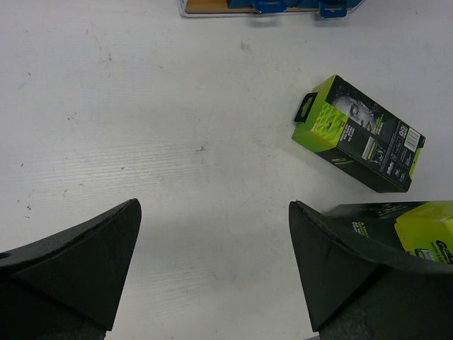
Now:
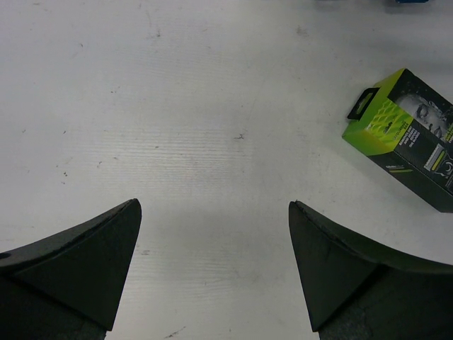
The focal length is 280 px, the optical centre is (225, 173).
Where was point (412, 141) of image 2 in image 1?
[349, 136]
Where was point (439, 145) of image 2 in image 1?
[370, 137]
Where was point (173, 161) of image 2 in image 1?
[141, 180]
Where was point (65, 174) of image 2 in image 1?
[28, 208]
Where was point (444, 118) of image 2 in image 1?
[372, 114]
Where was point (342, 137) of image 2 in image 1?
[292, 138]
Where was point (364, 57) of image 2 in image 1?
[301, 65]
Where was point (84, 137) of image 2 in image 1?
[45, 168]
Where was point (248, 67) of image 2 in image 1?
[201, 83]
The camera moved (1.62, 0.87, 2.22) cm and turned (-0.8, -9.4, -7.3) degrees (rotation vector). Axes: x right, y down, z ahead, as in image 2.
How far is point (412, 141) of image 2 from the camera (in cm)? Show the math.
Match in image 1: (349, 136)
Lens distortion: small
Without the rotation = (349, 136) rotated by (0.8, 9.4, 7.3) degrees = (413, 149)
Disparity in y = 149 - 141 = 8 px, too small to triangulate
Depth by eye ≈ 33.0 cm
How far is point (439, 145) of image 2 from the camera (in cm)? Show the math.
Match in image 1: (370, 137)
Lens distortion: small
Without the rotation = (370, 137) rotated by (0.8, 9.4, 7.3) degrees = (439, 153)
Disparity in y = 153 - 145 = 8 px, too small to triangulate
Depth by eye ≈ 33.4 cm
